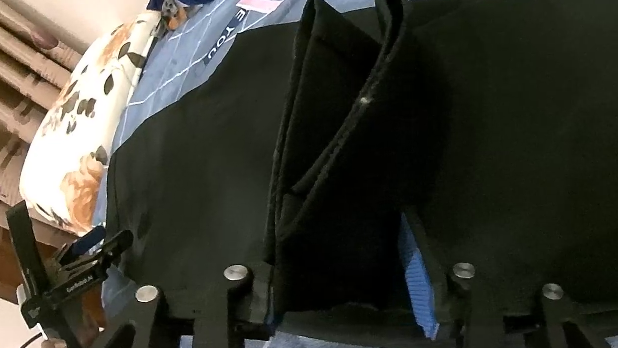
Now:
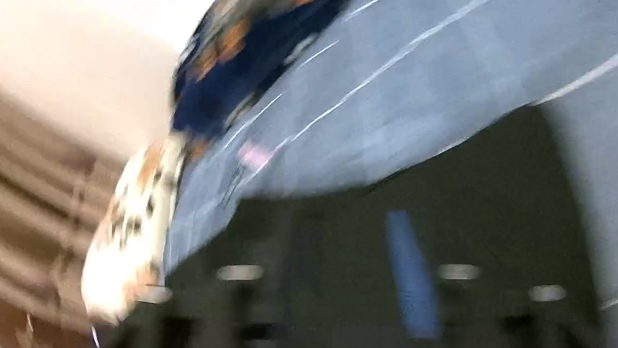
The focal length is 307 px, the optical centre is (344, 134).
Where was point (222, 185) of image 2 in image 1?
[206, 45]
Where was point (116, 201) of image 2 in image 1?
[72, 84]
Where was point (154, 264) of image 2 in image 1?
[102, 150]
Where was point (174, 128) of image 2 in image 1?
[153, 3]
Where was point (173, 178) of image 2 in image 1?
[141, 52]
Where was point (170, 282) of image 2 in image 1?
[117, 161]
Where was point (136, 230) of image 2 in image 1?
[88, 112]
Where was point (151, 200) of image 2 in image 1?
[110, 78]
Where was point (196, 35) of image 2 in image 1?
out of view
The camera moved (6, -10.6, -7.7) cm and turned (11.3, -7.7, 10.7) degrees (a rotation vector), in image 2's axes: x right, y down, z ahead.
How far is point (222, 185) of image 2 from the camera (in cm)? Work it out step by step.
Match in image 1: (206, 45)
Lens distortion: too large to triangulate
Estimated depth ~ 52.4 cm
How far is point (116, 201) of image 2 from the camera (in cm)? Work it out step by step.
Match in image 1: (72, 84)
Lens distortion: too large to triangulate
Estimated depth ~ 82.3 cm
